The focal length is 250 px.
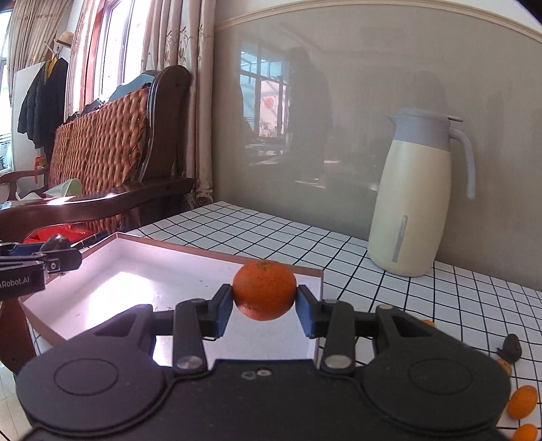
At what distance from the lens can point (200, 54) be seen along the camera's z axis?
0.590 meters

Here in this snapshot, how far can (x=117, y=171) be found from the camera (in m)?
0.653

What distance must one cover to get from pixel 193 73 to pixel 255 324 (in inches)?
27.49

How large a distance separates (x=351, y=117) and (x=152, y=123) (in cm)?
50.7

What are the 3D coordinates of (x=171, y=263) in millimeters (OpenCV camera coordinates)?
(-140, 50, 358)

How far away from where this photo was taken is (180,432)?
0.112 ft

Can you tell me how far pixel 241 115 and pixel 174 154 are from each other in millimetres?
221

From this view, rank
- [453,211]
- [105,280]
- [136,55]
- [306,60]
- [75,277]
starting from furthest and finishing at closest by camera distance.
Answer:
[136,55] → [306,60] → [453,211] → [105,280] → [75,277]

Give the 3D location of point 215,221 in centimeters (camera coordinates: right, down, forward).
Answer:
(-11.5, -2.0, 57.5)

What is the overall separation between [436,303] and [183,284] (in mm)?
377

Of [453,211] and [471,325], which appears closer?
[471,325]

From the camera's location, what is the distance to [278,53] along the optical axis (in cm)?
52.5

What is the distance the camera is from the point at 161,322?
85 mm

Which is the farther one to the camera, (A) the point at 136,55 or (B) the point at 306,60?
(A) the point at 136,55

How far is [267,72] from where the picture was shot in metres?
0.559

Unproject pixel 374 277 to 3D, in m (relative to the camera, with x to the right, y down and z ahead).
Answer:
(0.178, 0.078, 0.381)

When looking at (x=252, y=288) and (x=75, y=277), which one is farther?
(x=75, y=277)

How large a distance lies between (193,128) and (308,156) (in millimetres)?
353

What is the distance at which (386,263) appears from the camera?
0.389 metres

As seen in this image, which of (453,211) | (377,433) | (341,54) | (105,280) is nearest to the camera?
(377,433)

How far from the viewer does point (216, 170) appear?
74.6cm

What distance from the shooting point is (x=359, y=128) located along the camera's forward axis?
483 millimetres

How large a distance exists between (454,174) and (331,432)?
53.1 cm
